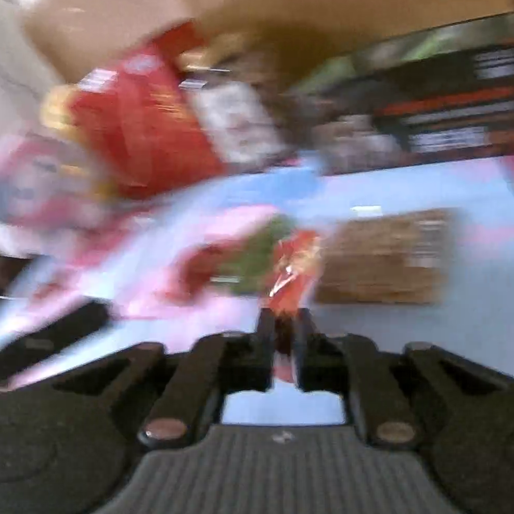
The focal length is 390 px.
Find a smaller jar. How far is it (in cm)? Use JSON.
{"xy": [231, 82], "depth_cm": 38.0}
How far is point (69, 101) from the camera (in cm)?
47.7
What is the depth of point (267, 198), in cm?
35.9
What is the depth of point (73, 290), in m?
0.41
